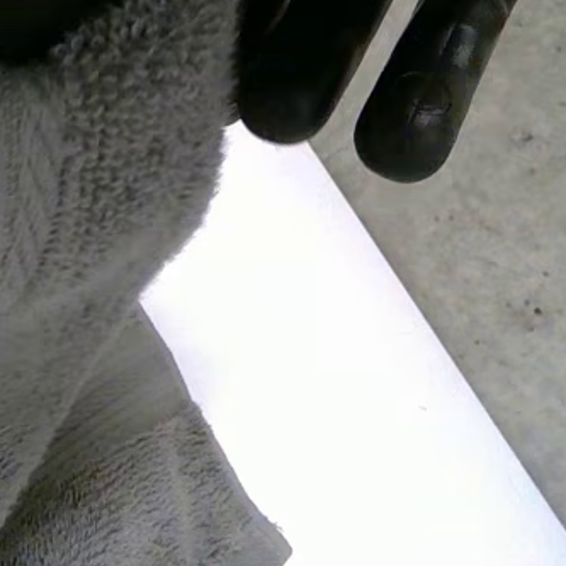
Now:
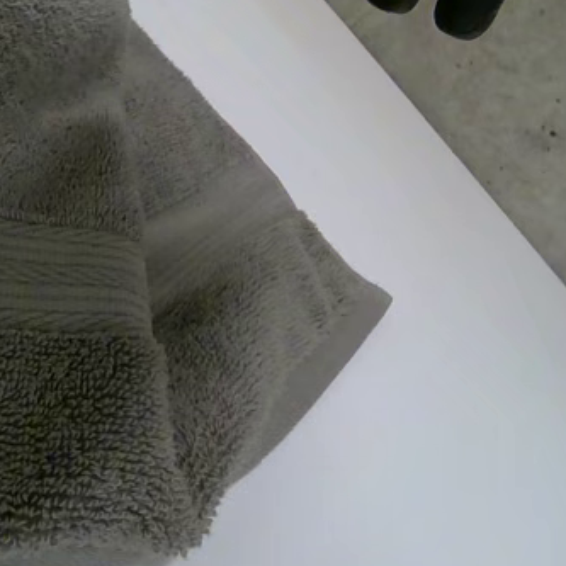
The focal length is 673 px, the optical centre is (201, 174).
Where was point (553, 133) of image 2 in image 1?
[538, 311]
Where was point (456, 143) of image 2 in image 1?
[428, 306]
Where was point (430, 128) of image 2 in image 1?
[400, 285]
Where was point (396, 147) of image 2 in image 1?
[353, 308]
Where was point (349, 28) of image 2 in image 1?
[322, 161]
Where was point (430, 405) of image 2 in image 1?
out of view
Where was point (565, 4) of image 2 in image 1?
[558, 166]
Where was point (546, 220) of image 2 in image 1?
[524, 412]
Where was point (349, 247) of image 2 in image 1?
[261, 449]
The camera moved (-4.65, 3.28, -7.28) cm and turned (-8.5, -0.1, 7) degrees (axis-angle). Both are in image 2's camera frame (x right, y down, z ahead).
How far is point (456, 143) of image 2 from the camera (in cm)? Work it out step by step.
Match in image 1: (428, 306)
Lens distortion: small
With the camera's turn undone = (428, 306) rotated by (8.5, 0.1, -7) degrees = (434, 177)
Parallax in y = 177 - 143 = 34 px
Pixels from centre = 177 - 174 = 3 px
Depth = (focal length * move down - pixels from centre * move ahead) / parallax = (673 * 3.28 - 3 * (-7.28)) / 34 = (2207.44 - (-21.84)) / 34 = 2229.28 / 34 = 65.6 cm
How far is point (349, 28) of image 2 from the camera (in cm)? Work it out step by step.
Match in image 1: (322, 161)
Lens distortion: small
With the camera's turn undone = (322, 161) rotated by (8.5, 0.1, -7) degrees = (316, 45)
Parallax in x = 316 - 349 = -33 px
Pixels from centre = 316 - 201 = 115 px
Depth = (focal length * move right - pixels from centre * move ahead) / parallax = (673 * (-4.65) - 115 * (-7.28)) / (-33) = (-3129.45 - (-837.2)) / (-33) = -2292.25 / (-33) = 69.5 cm
